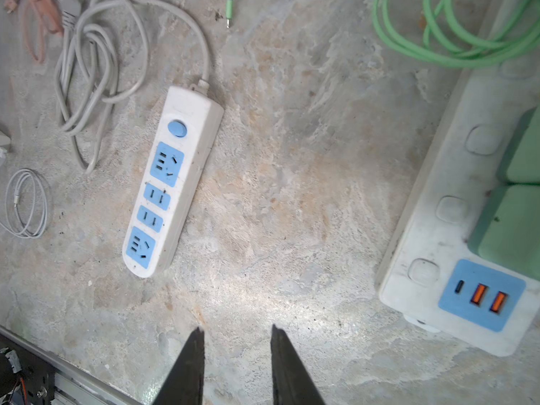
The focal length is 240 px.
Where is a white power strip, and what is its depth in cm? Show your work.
Location: (191, 114)
Opposite edges: (141, 277), (198, 92)
Size in pixels = √((198 - 141)² + (277 - 92)²) = 194 px
Real size ≈ 19.2 cm
Depth = focal length × real size / size in pixels = 240 × 19.2 / 194 = 23.8 cm
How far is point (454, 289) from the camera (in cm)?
15.9
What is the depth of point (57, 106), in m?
0.340
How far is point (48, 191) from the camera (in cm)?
37.2
